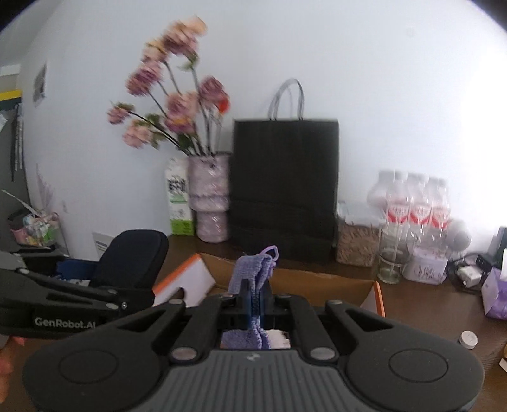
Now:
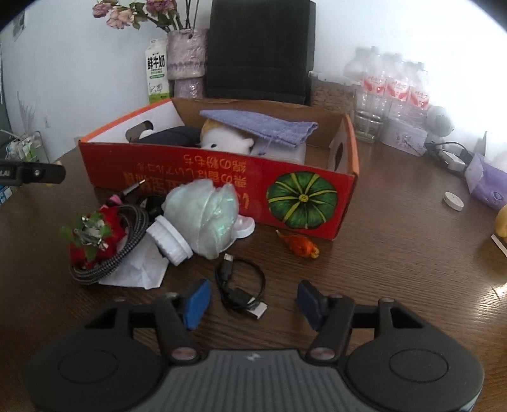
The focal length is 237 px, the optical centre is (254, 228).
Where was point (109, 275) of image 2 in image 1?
out of view
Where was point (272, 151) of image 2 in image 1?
hidden
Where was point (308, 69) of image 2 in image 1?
[334, 209]
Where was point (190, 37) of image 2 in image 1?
[212, 166]
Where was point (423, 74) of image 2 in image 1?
[444, 190]
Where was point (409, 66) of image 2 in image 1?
[430, 183]
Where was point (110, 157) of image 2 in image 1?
hidden
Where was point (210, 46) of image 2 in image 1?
[233, 179]
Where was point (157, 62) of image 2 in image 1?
[178, 186]
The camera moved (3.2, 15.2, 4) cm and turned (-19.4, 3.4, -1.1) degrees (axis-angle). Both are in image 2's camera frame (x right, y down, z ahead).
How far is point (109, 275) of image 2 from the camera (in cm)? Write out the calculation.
In image 1: out of view, so can't triangulate
Depth by eye ~ 16.0 cm
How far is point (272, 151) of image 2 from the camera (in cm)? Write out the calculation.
In image 1: hidden, so can't triangulate
Depth by eye ~ 25.2 cm
